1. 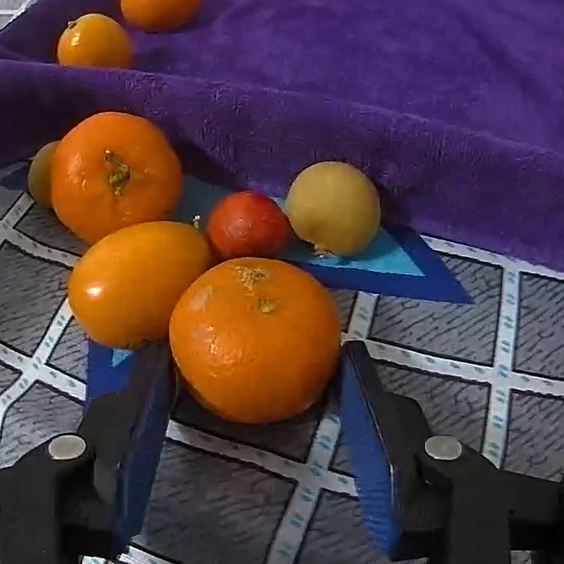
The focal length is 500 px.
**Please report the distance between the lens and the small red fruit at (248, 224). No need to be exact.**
0.14 m.

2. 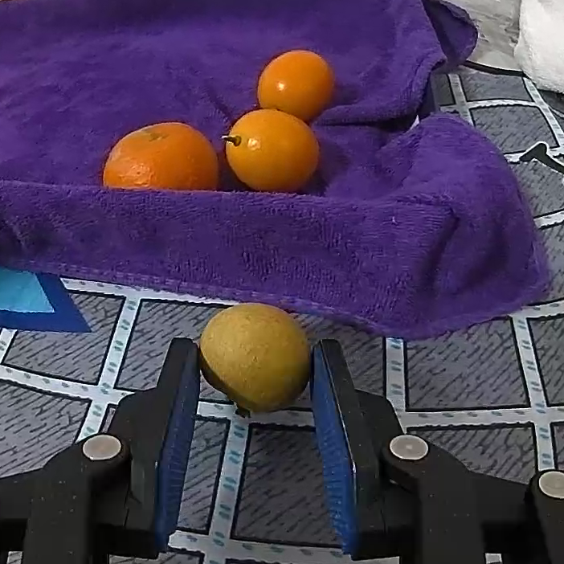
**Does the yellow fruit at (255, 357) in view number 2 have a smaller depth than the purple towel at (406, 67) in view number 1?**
Yep.

